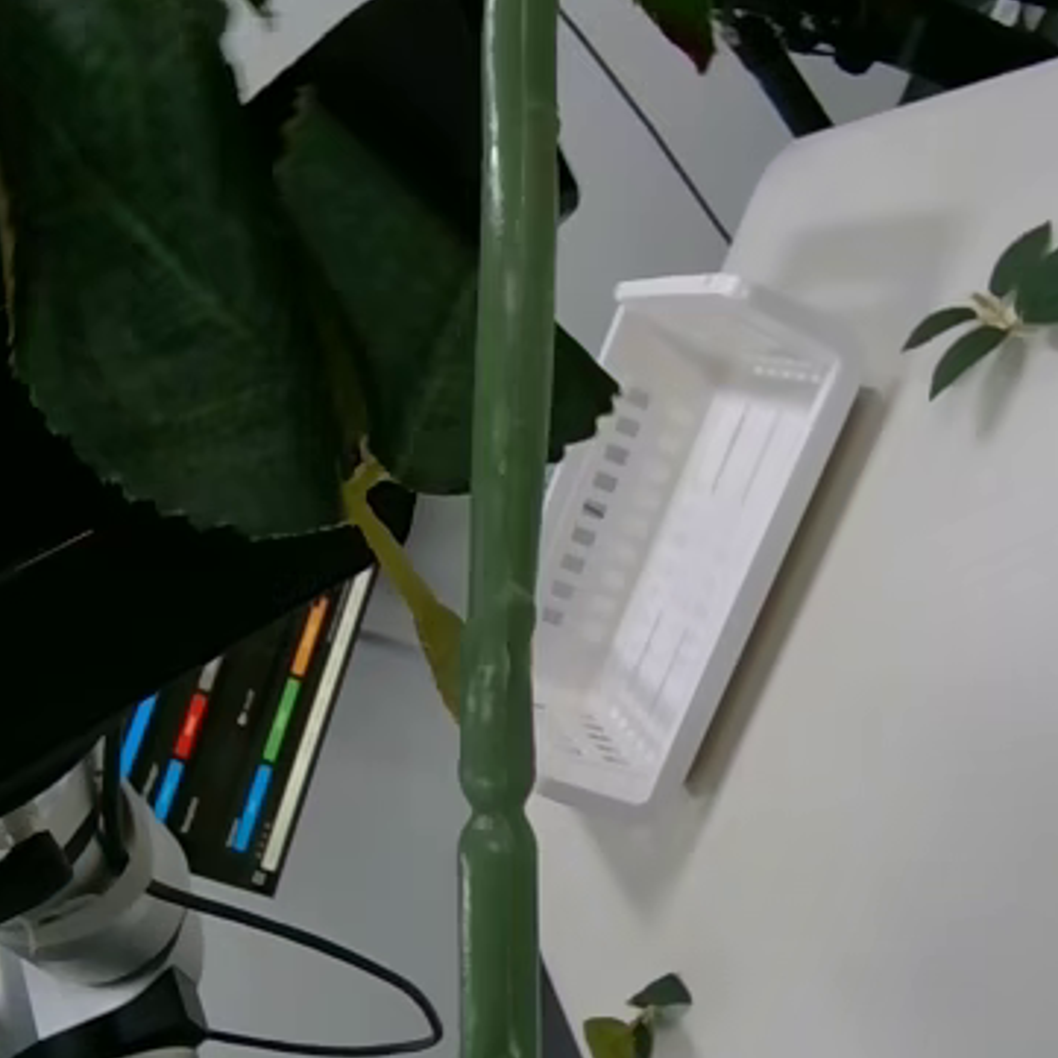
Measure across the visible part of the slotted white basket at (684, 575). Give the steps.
Actual size ≈ 35.5 cm
Opposite edges: (580, 798), (756, 288)
Apparent size = √((756 − 580)² + (798 − 288)²) = 540 px
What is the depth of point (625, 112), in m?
2.299
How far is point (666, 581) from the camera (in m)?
0.949
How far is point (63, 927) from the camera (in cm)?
40.4
